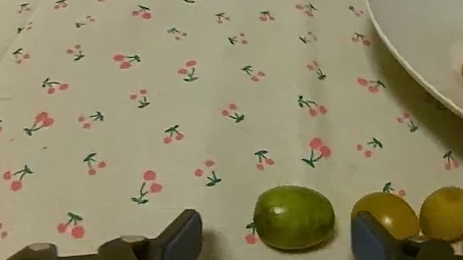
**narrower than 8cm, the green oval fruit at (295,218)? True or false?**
true

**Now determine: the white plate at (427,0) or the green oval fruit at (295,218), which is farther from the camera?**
the white plate

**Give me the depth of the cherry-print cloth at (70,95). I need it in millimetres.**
224mm

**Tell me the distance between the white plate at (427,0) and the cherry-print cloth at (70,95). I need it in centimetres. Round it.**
26cm

